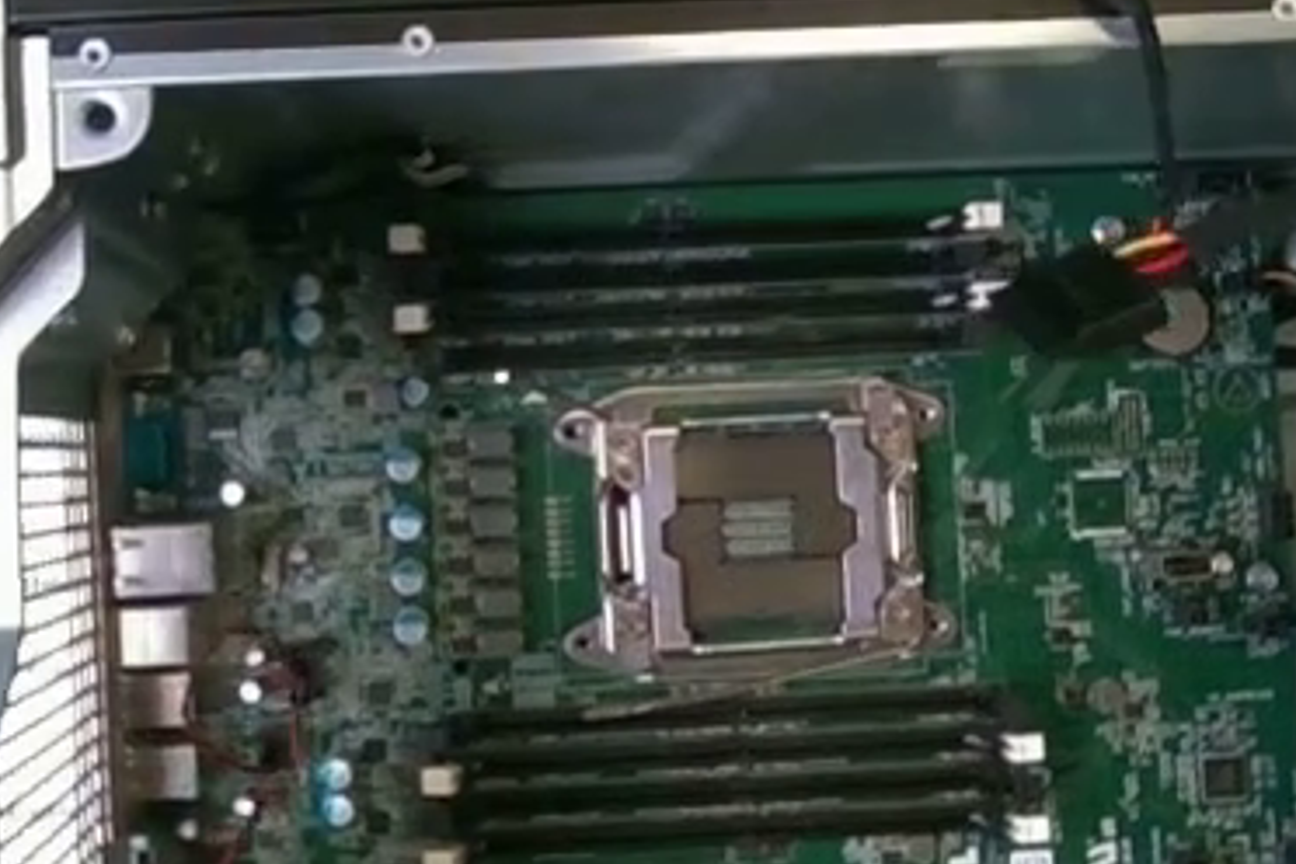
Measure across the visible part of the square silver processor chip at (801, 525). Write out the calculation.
Physical span: about 8.3 cm
Edges: (601, 534), (915, 520)
Apparent span = sqrt((915 - 601)^2 + (534 - 520)^2) = 314 px
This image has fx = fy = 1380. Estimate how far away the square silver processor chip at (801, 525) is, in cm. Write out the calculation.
Distance = focal length * physical span / apparent span = 1380 * 8.3 / 314 = 36.5 cm
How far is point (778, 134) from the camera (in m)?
0.311
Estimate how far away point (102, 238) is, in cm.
24.6
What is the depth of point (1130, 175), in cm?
37.0
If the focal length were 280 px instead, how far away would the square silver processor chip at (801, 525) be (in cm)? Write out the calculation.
Distance = focal length * physical span / apparent span = 280 * 8.3 / 314 = 7.4 cm
